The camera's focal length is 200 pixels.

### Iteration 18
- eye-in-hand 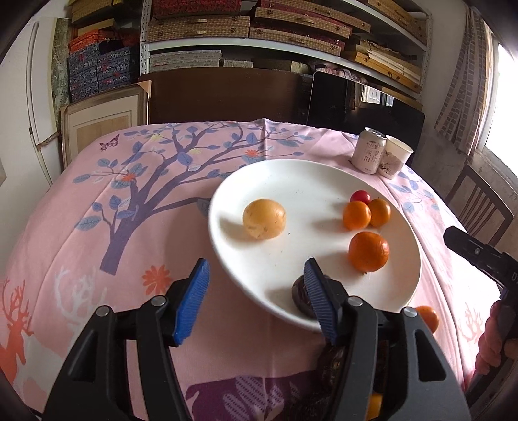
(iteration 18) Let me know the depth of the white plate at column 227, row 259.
153 mm.
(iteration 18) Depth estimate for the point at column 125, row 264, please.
169 mm.

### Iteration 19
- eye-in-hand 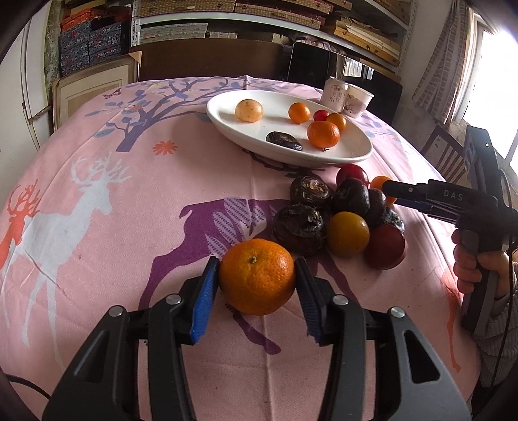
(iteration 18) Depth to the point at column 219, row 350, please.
128 mm.
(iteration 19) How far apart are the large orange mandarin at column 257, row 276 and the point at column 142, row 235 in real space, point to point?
103 mm.
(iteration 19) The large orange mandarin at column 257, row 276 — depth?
96 mm.
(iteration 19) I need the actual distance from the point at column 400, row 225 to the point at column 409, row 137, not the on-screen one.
1611 mm.
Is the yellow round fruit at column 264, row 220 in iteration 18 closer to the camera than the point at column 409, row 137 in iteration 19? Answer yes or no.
Yes.
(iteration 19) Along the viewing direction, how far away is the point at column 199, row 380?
83 mm.
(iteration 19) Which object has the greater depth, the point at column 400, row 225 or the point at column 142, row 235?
The point at column 400, row 225.
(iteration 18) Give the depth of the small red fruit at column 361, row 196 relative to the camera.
253 mm.
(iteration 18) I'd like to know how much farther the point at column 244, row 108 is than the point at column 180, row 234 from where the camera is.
746 mm.
